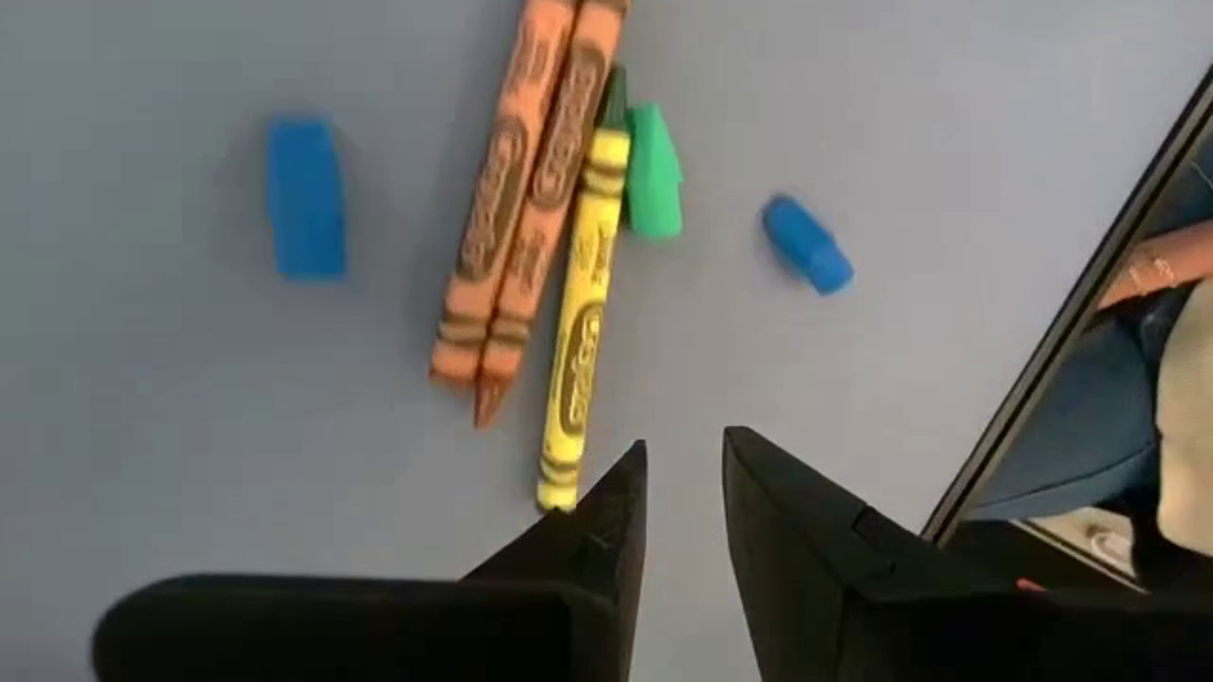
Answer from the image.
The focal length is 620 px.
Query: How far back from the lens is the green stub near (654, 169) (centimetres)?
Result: 11.4
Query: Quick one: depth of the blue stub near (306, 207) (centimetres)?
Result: 9.7
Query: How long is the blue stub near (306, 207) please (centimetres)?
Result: 2.5
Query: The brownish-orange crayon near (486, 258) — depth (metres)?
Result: 0.110
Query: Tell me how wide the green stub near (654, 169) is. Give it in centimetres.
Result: 1.0
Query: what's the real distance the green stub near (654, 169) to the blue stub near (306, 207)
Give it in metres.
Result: 0.060
